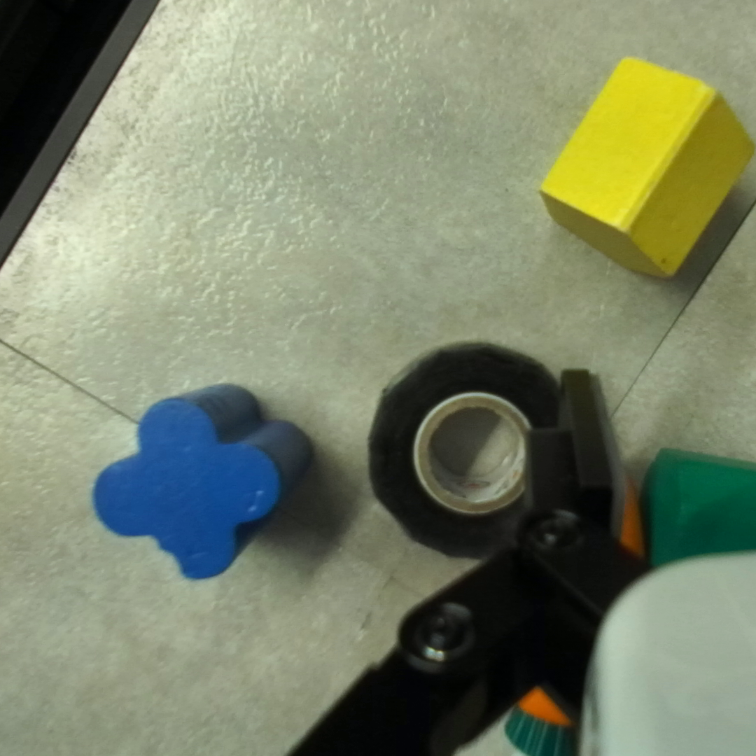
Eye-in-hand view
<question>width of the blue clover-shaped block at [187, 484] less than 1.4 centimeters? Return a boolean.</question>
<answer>false</answer>
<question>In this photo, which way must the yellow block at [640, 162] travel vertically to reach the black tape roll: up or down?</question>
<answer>down</answer>
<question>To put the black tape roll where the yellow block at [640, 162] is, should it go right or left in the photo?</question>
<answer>right</answer>
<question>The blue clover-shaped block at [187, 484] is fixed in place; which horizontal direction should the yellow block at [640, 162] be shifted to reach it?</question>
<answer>left</answer>
